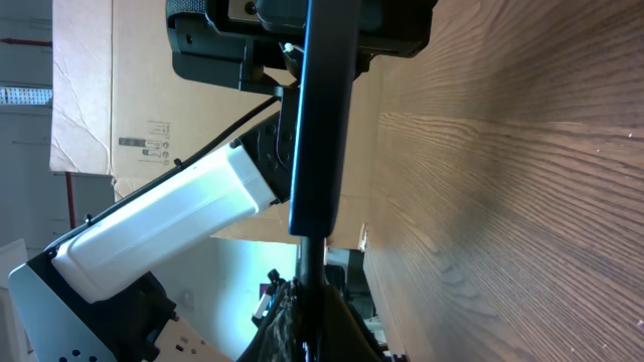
how much further back is the spot at pixel (578,345) compared to the phone at pixel (322,112)
Answer: 5.3 inches
Tell me the distance from the camera to the spot at pixel (289,182).
Answer: 9.3 inches
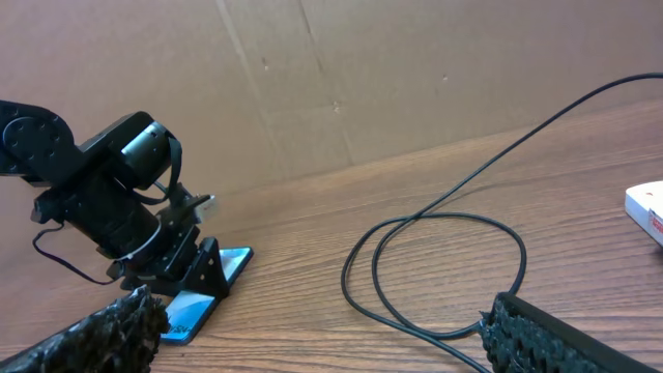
how much further back is the socket at pixel (647,206) compared to the spot at pixel (132,312)
Answer: 8.0 inches
Tell me the distance from the camera to the brown cardboard wall at pixel (341,72).
Answer: 22.6 inches
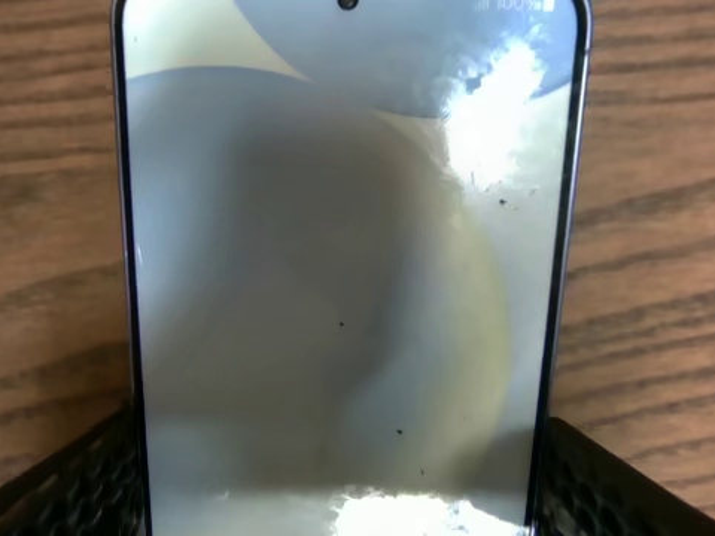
Tell me the distance from the camera to the spot at pixel (110,261).
Answer: 3.6 inches
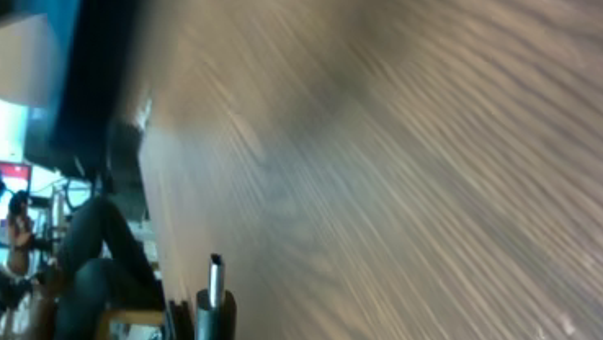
Tell me the distance from the camera to the spot at pixel (477,232).
Answer: 8.5 inches
